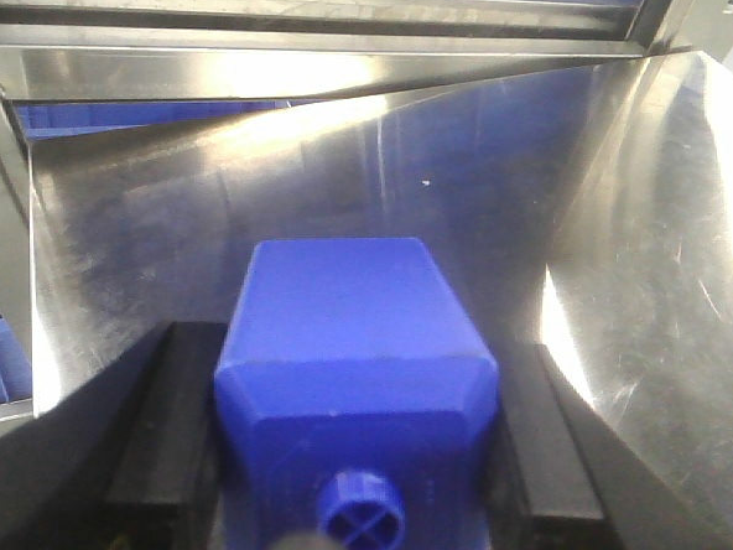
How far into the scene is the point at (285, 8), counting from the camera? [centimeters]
46.5 centimeters
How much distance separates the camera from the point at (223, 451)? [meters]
0.090 meters
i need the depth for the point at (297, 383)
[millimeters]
85 millimeters
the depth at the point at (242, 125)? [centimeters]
44.8 centimeters
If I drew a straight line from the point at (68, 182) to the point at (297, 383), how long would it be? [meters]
0.365 meters
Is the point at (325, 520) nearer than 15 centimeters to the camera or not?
yep
